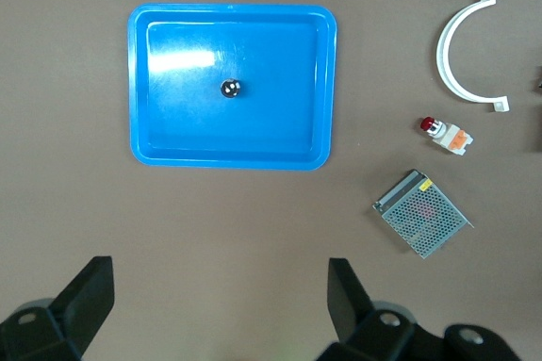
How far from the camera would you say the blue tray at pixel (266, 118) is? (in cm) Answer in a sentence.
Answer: Looking through the camera, the blue tray at pixel (266, 118) is about 62.9 centimeters away.
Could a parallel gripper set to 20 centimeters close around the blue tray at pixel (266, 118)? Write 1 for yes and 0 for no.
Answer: 0
